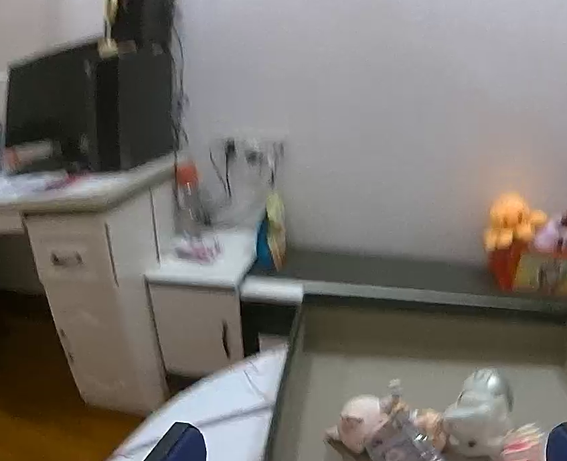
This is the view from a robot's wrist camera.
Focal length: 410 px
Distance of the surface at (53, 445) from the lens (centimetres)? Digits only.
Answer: 102.8
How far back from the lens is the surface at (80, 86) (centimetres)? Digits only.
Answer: 124.5
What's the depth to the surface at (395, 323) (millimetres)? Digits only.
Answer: 358
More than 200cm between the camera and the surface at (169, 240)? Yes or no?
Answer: No.
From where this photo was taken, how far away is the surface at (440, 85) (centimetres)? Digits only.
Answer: 116.6
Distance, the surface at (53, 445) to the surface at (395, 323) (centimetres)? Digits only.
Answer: 121.6
